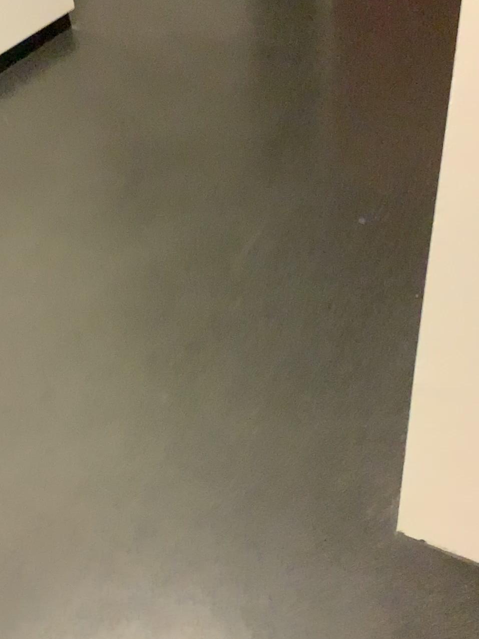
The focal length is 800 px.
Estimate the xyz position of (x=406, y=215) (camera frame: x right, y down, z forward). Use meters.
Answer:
(0.47, -0.29, 2.26)

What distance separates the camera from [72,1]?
3613 millimetres

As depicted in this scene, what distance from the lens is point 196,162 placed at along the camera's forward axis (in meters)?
2.53

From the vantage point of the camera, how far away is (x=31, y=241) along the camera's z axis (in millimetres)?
2269

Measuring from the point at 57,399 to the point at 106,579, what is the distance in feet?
1.57

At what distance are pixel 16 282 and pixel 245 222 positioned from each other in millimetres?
659

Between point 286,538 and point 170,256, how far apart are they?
93 centimetres

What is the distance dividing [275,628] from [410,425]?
42cm

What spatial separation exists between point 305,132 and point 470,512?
1570mm

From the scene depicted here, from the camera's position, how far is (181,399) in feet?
5.84

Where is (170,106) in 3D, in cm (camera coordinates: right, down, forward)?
(-25, -76, 282)

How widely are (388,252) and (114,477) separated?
0.96 meters

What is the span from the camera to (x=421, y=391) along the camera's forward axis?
125 cm

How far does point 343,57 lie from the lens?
3.04m

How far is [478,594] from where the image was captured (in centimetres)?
141

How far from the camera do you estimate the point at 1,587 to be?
146 centimetres

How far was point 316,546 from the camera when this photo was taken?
58.8 inches

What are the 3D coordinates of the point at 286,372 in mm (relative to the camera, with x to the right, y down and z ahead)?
(106, 121, 1827)
